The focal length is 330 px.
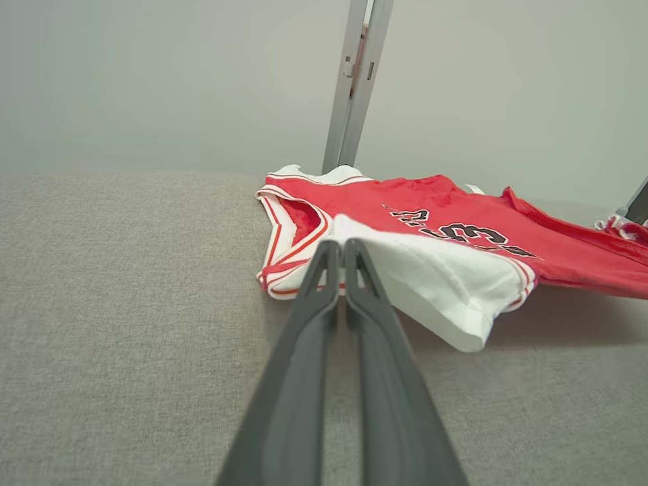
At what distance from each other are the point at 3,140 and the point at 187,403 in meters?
0.76

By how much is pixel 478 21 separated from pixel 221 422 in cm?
80.6

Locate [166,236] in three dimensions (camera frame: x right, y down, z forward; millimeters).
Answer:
(-144, -6, 302)

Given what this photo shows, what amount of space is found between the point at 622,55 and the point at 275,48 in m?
0.82

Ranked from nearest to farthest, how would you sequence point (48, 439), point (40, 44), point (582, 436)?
point (48, 439) < point (582, 436) < point (40, 44)

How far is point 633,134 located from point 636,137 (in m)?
0.02

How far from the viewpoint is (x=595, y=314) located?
313mm

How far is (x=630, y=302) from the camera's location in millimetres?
341

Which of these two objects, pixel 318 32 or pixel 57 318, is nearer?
pixel 57 318

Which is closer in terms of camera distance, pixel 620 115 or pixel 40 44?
pixel 40 44

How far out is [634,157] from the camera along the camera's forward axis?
905 millimetres

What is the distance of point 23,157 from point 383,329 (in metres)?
0.87

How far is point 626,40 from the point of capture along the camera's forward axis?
698 mm

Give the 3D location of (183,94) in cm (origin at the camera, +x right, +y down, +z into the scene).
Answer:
(-27.2, -29.1, 62.7)

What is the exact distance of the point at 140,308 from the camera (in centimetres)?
23.6

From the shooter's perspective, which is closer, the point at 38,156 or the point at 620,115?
the point at 38,156

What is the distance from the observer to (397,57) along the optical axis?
0.65 m

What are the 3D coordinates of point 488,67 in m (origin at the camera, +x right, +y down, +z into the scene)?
(0.365, -0.389, 0.692)

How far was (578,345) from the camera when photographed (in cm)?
27.8

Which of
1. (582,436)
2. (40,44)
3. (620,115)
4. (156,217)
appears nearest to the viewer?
(582,436)

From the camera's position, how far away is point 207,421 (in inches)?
7.40

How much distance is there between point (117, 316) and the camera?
228mm

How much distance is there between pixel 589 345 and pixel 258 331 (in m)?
0.29
